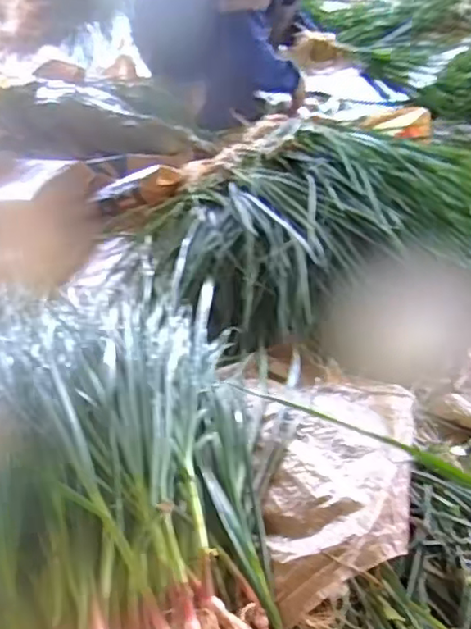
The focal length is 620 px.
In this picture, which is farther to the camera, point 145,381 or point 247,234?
point 247,234

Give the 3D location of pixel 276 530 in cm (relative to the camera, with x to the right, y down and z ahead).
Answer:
(4.6, 23.9, 65.7)

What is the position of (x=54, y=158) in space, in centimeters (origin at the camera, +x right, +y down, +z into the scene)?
(-40.0, -33.2, 140.8)

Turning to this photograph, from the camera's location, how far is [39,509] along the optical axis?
2.017 ft

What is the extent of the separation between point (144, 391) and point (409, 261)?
0.644 metres

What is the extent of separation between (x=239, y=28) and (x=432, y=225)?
1.120 m

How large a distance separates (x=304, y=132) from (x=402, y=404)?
0.737 meters

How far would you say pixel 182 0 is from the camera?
2051 millimetres

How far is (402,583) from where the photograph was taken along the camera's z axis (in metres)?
0.645

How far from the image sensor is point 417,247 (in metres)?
1.179

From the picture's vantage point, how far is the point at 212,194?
1272mm

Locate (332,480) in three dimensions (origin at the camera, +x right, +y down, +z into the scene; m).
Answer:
(0.113, 0.195, 0.709)

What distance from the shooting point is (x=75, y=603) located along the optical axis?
1.748 ft

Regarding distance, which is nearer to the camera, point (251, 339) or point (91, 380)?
point (91, 380)

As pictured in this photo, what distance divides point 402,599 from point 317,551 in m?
0.101

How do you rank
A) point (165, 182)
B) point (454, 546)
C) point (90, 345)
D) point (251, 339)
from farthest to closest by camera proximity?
1. point (165, 182)
2. point (251, 339)
3. point (90, 345)
4. point (454, 546)

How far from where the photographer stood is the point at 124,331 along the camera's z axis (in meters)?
0.817

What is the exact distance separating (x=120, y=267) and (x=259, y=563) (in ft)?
2.329

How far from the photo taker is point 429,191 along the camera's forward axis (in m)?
1.236

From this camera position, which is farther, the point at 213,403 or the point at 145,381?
the point at 213,403

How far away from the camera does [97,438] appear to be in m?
0.646

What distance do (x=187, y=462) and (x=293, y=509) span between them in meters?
0.134

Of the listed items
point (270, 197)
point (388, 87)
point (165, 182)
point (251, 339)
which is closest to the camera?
point (251, 339)
